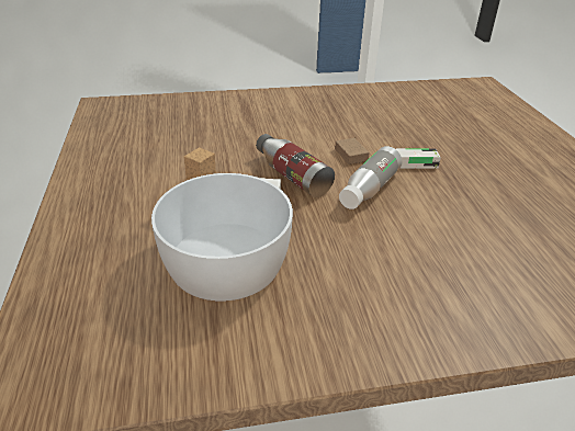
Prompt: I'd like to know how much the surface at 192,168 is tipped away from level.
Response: About 90°

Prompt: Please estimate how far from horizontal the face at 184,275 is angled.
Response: About 81°

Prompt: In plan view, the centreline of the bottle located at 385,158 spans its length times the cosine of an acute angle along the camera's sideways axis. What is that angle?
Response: About 56°

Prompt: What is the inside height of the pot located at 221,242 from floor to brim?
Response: About 0.070 metres

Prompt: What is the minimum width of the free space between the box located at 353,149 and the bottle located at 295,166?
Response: About 0.067 metres

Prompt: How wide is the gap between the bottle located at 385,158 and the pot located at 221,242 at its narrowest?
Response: About 0.104 metres

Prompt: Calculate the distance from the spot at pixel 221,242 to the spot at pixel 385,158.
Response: About 0.272 metres

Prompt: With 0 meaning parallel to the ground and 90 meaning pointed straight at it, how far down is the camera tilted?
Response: About 38°

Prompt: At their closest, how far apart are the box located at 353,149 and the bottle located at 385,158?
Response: About 0.018 metres

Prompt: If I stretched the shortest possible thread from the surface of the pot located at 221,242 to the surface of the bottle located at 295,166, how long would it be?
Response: About 0.083 metres

